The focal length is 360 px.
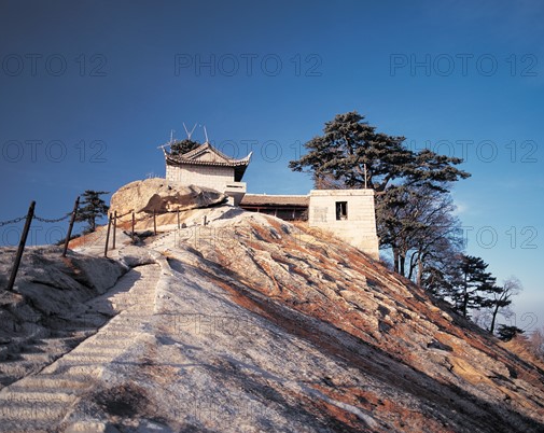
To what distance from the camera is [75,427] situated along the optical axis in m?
3.01

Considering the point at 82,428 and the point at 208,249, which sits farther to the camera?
the point at 208,249

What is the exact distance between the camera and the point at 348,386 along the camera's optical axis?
6009 millimetres

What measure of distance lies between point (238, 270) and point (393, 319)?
215 inches

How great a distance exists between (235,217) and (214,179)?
339 inches

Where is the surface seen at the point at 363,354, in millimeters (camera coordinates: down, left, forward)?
(3375, -2233, 8698)

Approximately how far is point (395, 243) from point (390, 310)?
1460cm

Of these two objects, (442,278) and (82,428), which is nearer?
(82,428)

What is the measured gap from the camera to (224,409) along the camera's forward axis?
156 inches

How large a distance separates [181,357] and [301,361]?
2.36 meters

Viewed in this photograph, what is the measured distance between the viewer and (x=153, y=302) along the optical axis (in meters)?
7.56

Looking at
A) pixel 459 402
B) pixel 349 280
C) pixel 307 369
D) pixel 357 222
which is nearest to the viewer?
pixel 307 369

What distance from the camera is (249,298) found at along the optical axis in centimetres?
974

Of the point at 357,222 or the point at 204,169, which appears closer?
the point at 357,222

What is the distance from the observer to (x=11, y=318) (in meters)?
5.15

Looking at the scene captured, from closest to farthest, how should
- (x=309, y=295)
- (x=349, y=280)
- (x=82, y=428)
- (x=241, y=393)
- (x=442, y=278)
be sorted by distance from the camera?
(x=82, y=428), (x=241, y=393), (x=309, y=295), (x=349, y=280), (x=442, y=278)

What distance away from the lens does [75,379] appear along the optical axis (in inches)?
155

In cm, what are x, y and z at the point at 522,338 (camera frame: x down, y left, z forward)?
(1045, -2142, 3019)

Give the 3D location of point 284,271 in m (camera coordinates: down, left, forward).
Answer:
(1.95, -0.46, 12.59)

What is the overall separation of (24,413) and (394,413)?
4884 mm

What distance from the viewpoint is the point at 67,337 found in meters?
5.28

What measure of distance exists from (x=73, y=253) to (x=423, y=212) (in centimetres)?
2411

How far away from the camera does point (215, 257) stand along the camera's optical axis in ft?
43.0
